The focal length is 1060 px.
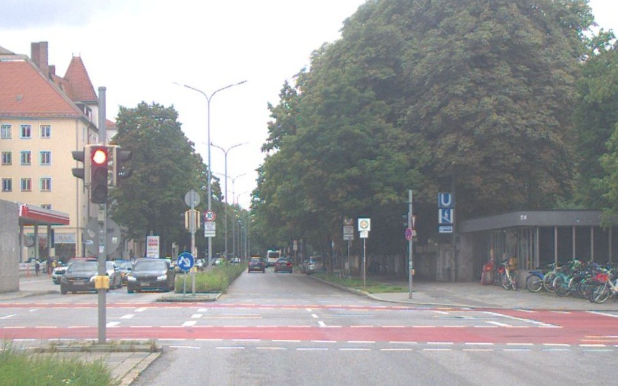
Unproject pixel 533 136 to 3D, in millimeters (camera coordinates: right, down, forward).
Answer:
(11296, -2715, 54392)

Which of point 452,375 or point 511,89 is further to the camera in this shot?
point 511,89

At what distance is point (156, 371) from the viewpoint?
13.8 metres

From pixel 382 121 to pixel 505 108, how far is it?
7.37 m

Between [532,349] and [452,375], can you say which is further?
[532,349]

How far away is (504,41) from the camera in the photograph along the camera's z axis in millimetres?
59310

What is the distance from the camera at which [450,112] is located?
53.9 metres

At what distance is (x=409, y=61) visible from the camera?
58.1 m

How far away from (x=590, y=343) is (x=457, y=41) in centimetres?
3677

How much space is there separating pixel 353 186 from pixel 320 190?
2712 mm

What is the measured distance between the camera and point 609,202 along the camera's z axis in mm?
46848

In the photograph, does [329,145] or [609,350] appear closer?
[609,350]

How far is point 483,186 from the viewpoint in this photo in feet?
179

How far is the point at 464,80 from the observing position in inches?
2119

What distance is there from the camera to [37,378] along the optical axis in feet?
28.7

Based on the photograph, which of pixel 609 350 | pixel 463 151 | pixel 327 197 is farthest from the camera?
pixel 327 197

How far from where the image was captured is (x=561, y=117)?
184 feet

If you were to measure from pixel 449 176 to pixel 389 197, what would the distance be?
24.3 ft

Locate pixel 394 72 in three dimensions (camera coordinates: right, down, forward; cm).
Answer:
(476, -638, 5996)

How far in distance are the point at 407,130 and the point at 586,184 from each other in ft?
38.4

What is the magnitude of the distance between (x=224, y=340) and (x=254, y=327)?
11.9 feet

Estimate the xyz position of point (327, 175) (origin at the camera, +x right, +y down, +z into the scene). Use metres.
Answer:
(0.93, -0.83, 54.80)

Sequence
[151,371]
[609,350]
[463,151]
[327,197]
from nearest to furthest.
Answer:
1. [151,371]
2. [609,350]
3. [463,151]
4. [327,197]
